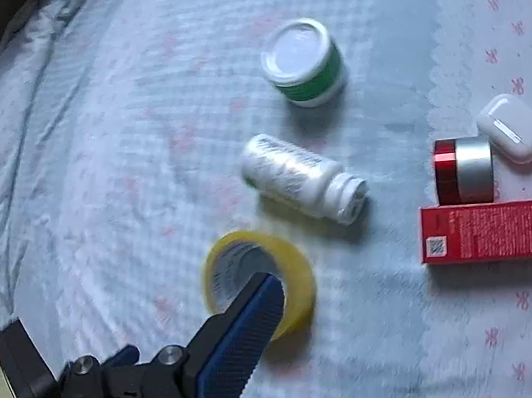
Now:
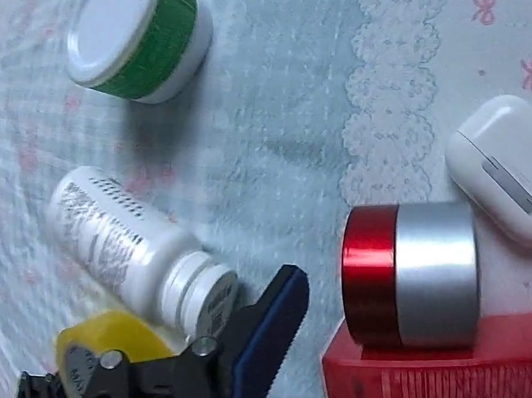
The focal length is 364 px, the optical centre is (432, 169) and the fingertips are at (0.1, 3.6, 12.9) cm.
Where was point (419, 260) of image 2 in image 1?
[467, 158]
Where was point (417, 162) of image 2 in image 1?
[463, 129]
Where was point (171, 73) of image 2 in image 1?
[328, 89]
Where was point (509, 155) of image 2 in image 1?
[507, 119]
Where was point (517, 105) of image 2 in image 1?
[510, 98]
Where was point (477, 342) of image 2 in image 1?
[495, 200]
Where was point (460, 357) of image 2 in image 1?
[488, 202]
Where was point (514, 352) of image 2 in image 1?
[515, 201]
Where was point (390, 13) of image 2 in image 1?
[445, 61]
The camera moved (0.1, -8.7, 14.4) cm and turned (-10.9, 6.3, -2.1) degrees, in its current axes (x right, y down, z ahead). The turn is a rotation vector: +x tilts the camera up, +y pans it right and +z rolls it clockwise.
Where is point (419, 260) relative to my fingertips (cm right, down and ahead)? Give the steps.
In image 1: (467, 158)
Lens distortion: small
With the camera's turn undone = (467, 158) rotated by (10.9, -6.3, 2.1) degrees = (429, 88)
Shift in y = 88 - 260 = -172 px
Pixels from centre = 88 - 169 = -81 px
Depth = (focal length * move down - pixels from centre * move ahead) / shift = (364 * (-8.7) - (-81) * 14.4) / (-172) = (-3166.8 - (-1166.4)) / (-172) = -2000.4 / (-172) = 11.6 cm
Right of the camera = (x - centre x) * depth / focal length = (419 - 432) * 11.6 / 364 = -0.4 cm
Down from the camera = (y - centre y) * depth / focal length = (260 - 169) * 11.6 / 364 = 2.9 cm
From the fingertips = (right, down, depth) - fingertips = (-0.4, 2.9, 11.6) - (0.1, 3.6, 12.9) = (-0.5, -0.7, -1.3) cm
Between the fingers? yes
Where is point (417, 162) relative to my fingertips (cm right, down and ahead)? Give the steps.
In image 1: (463, 129)
Lens distortion: small
With the camera's turn undone = (463, 129) rotated by (10.9, -6.3, 2.1) degrees = (426, 57)
Shift in y = 57 - 162 = -105 px
Pixels from centre = 57 - 169 = -112 px
Depth = (focal length * move down - pixels from centre * move ahead) / shift = (364 * (-8.7) - (-112) * 14.4) / (-105) = (-3166.8 - (-1612.8)) / (-105) = -1554 / (-105) = 14.8 cm
Right of the camera = (x - centre x) * depth / focal length = (417 - 432) * 14.8 / 364 = -0.6 cm
Down from the camera = (y - centre y) * depth / focal length = (162 - 169) * 14.8 / 364 = -0.3 cm
From the fingertips = (right, down, depth) - fingertips = (-0.6, -0.3, 14.8) - (0.1, 3.6, 12.9) = (-0.7, -3.9, 1.9) cm
Between the fingers? no
